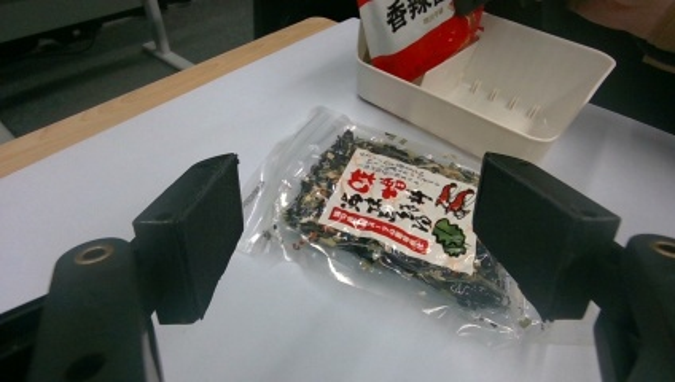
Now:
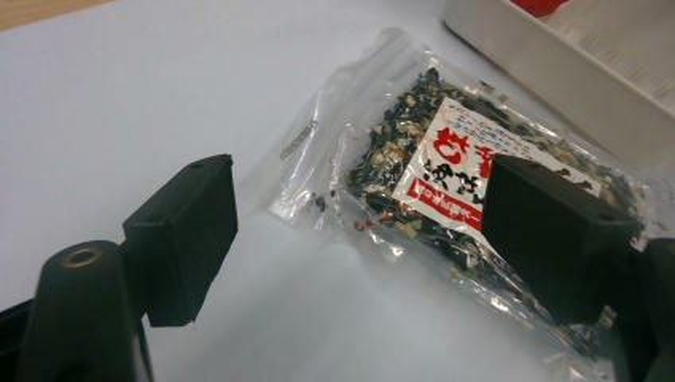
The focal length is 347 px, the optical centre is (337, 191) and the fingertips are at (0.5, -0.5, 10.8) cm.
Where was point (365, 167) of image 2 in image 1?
[297, 205]
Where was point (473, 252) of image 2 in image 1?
[377, 249]
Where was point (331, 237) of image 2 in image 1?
[278, 258]
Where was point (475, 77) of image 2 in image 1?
[381, 130]
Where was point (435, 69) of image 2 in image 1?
[350, 130]
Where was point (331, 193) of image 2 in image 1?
[274, 227]
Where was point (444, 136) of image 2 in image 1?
[356, 175]
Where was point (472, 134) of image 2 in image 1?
[377, 170]
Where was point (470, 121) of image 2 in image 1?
[376, 162]
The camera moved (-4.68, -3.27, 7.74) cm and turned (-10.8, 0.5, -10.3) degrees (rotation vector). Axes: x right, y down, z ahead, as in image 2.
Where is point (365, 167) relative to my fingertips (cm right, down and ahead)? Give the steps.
Same point in image 1: (297, 205)
Lens distortion: small
With the camera's turn undone = (297, 205) rotated by (10.8, -0.5, 10.3) degrees = (297, 132)
Disparity in x = 297 - 365 = -68 px
Pixels from centre = 297 - 337 = -40 px
Depth = (focal length × move right - pixels from centre × move ahead) / disparity = (347 × (-4.68) - (-40) × 7.74) / (-68) = (-1623.96 - (-309.6)) / (-68) = -1314.36 / (-68) = 19.3 cm
Right of the camera = (x - centre x) × depth / focal length = (365 - 337) × 19.3 / 347 = 1.6 cm
Down from the camera = (y - centre y) × depth / focal length = (167 - 191) × 19.3 / 347 = -1.3 cm
Offset = (right, down, depth) - fingertips = (1.6, -1.3, 19.3) - (0.5, -0.5, 10.8) = (1.1, -0.8, 8.5) cm
Between the fingers? no
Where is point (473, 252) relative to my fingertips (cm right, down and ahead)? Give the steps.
Same point in image 1: (377, 249)
Lens distortion: small
With the camera's turn undone = (377, 249) rotated by (10.8, -0.5, 10.3) degrees = (368, 189)
Disparity in x = 368 - 473 = -105 px
Pixels from centre = 368 - 337 = 31 px
Depth = (focal length × move right - pixels from centre × move ahead) / disparity = (347 × (-4.68) - 31 × 7.74) / (-105) = (-1623.96 - 239.94) / (-105) = -1863.9 / (-105) = 17.8 cm
Right of the camera = (x - centre x) × depth / focal length = (473 - 337) × 17.8 / 347 = 7.0 cm
Down from the camera = (y - centre y) × depth / focal length = (252 - 191) × 17.8 / 347 = 3.1 cm
Offset = (right, down, depth) - fingertips = (7.0, 3.1, 17.8) - (0.5, -0.5, 10.8) = (6.5, 3.6, 7.0) cm
Between the fingers? no
